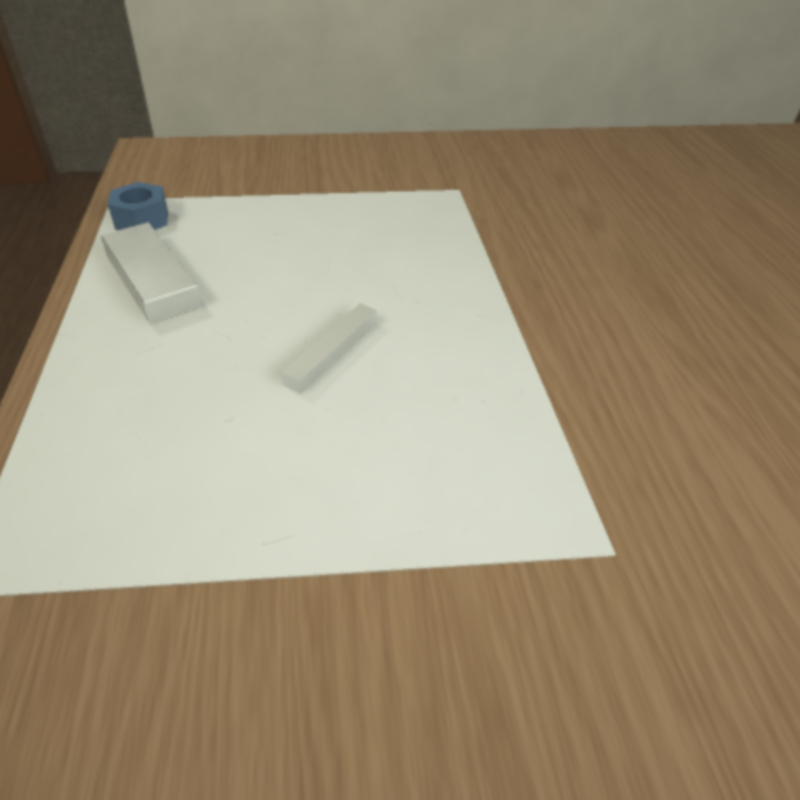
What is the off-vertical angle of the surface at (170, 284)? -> approx. 89°
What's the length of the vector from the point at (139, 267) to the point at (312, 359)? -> approx. 139 mm
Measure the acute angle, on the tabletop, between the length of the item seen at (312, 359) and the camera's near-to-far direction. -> approx. 28°
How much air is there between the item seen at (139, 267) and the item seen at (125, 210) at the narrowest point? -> approx. 16 mm
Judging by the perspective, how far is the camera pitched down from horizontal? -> approx. 46°
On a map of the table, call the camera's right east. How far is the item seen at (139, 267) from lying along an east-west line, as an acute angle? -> approx. 55°
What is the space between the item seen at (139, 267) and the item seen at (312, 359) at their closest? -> approx. 87 mm
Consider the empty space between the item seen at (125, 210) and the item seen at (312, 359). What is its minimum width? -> approx. 180 mm
